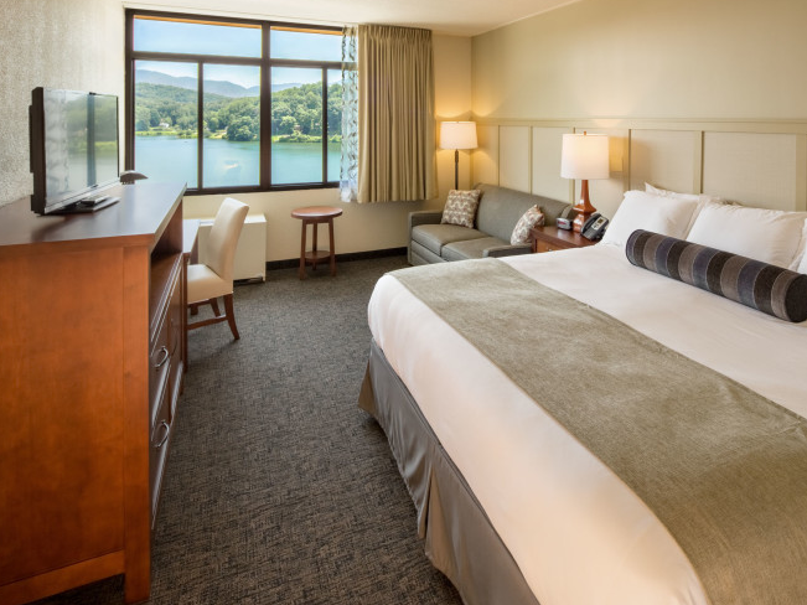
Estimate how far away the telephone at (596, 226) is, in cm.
389.6
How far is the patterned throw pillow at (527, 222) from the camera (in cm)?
455.5
